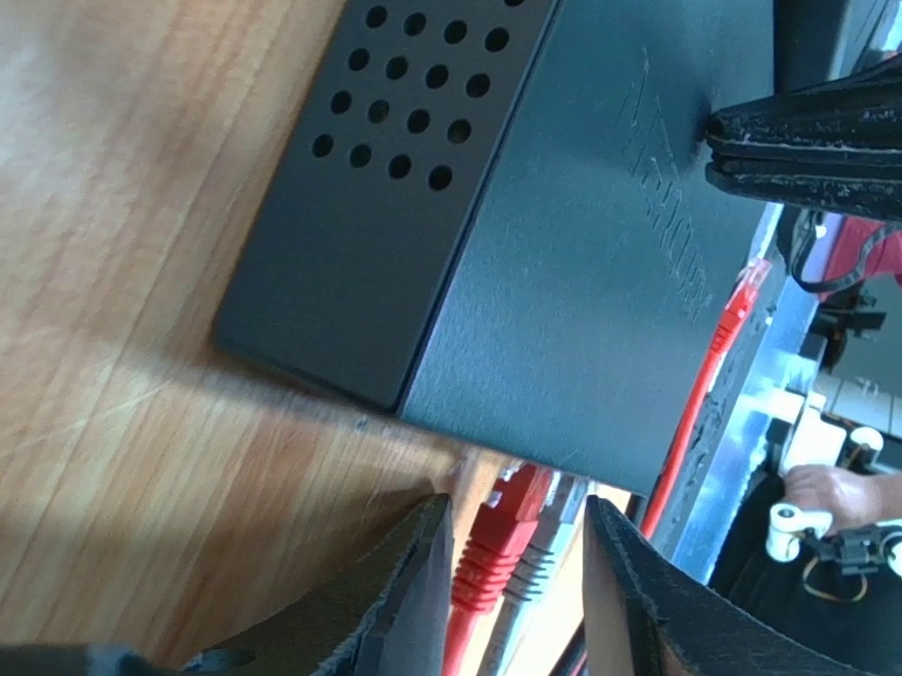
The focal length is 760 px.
fingertips to the network switch near (551, 257) under 10cm?
(A) Yes (B) No
Answer: A
